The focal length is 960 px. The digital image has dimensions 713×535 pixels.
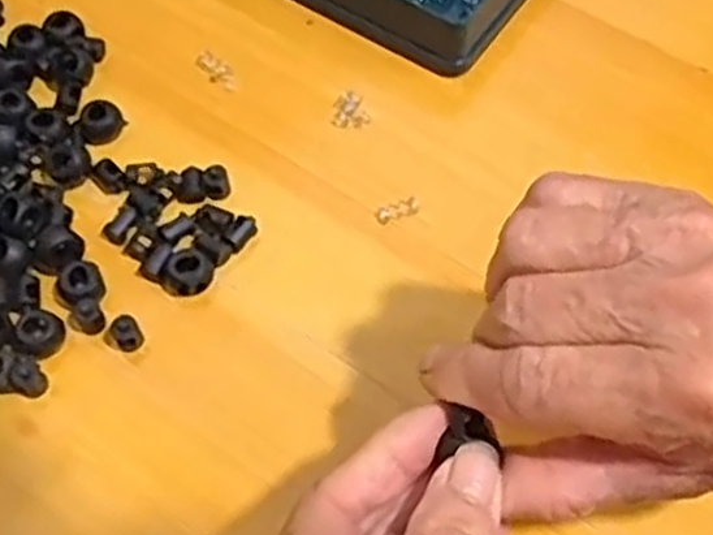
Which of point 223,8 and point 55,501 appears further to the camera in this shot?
point 223,8

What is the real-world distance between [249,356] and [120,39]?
0.170 metres

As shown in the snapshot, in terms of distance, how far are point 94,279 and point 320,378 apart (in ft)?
0.313

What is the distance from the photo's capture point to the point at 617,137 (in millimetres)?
403

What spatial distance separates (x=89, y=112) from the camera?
40.2cm

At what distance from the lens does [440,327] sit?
0.359 meters

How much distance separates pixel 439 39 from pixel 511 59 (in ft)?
0.127

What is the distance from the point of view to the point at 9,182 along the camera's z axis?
15.37 inches

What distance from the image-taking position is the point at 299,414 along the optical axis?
348mm

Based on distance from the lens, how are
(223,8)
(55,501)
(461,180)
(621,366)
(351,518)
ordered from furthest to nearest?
(223,8), (461,180), (55,501), (351,518), (621,366)

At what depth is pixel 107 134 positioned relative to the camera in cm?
40.5

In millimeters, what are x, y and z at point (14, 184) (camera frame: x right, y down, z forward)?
(-136, -33, 389)

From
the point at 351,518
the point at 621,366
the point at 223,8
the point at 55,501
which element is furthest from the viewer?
the point at 223,8

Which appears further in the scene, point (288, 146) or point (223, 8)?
point (223, 8)

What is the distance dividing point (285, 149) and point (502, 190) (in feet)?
0.303

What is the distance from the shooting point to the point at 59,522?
332mm

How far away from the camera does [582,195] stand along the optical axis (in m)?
0.265

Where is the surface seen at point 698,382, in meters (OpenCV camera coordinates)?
(0.079, 0.026, 0.221)

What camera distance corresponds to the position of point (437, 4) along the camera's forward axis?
43.0cm

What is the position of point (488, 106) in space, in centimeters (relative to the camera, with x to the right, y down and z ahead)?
(5.7, -7.0, 41.1)

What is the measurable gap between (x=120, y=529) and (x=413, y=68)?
22.5cm

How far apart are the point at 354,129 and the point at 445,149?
0.129 feet

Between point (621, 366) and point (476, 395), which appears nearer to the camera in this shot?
point (621, 366)
